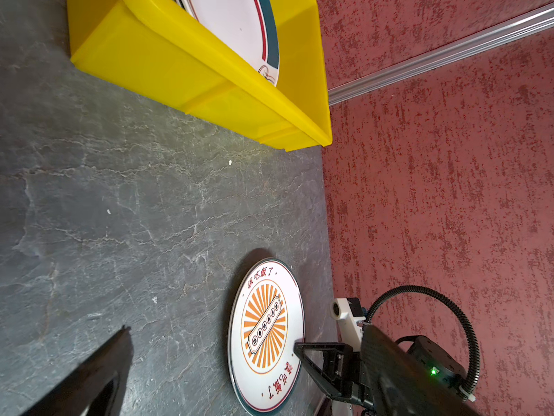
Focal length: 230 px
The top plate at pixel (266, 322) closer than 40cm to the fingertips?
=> Yes
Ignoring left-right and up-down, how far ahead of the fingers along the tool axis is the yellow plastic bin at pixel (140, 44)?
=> 10.9cm
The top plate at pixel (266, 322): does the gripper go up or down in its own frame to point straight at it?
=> Down
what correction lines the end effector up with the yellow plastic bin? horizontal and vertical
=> Left by 6.6cm, up by 10.7cm
